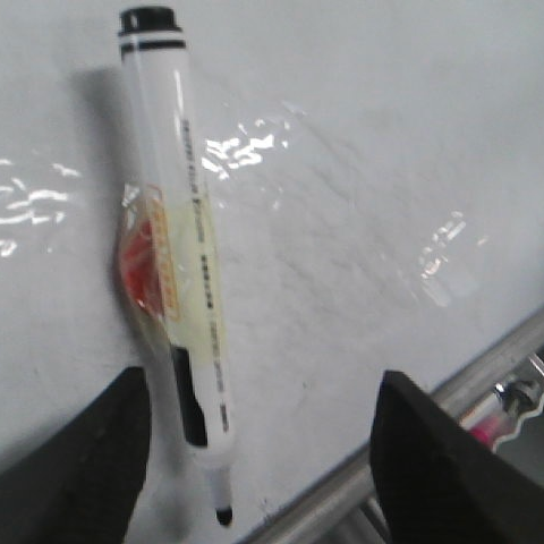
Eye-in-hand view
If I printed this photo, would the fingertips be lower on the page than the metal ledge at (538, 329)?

yes

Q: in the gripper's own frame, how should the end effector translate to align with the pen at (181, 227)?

20 mm to the left, 28 mm up

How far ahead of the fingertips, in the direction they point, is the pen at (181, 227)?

35 mm

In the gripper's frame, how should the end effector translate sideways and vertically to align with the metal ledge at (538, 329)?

158 mm to the right, 84 mm down

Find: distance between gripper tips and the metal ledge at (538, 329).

259 mm

